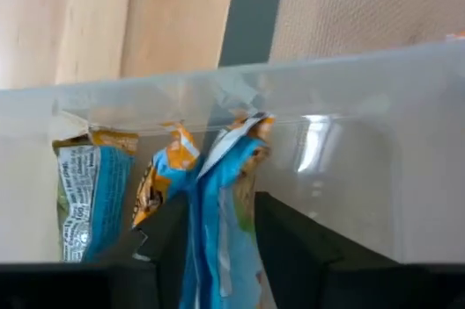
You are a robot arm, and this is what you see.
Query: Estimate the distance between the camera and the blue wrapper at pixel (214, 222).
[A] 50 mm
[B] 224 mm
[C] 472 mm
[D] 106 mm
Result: [D] 106 mm
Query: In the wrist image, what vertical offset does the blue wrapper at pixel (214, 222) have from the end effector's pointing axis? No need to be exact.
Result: 5 mm down.
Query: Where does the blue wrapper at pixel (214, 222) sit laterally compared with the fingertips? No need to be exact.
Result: 3 mm left.
